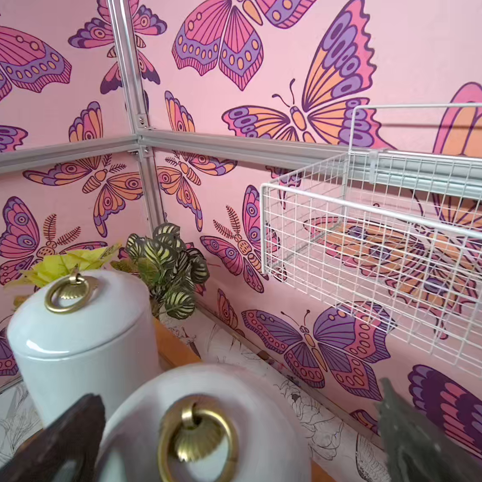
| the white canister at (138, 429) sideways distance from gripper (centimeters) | 3.3 to the left |
